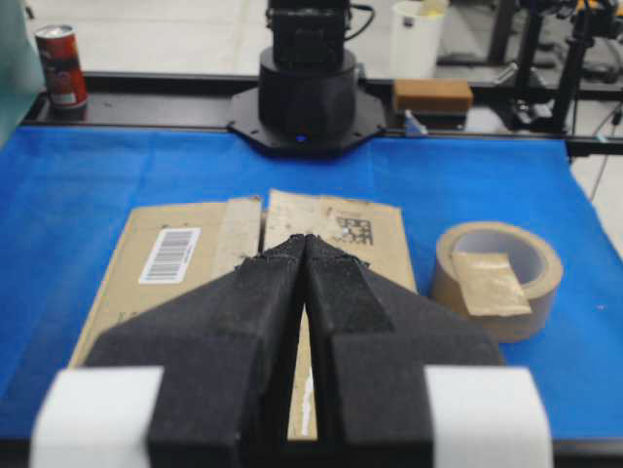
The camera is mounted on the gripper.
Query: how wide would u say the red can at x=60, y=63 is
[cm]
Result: 4.9 centimetres wide.
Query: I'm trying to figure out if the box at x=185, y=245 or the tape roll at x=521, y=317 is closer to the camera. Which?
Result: Looks like the box.
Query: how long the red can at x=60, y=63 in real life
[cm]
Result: I make the red can at x=60, y=63 about 12.0 centimetres.
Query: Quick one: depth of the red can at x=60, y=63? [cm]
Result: The camera is 88.5 centimetres from the red can at x=60, y=63.
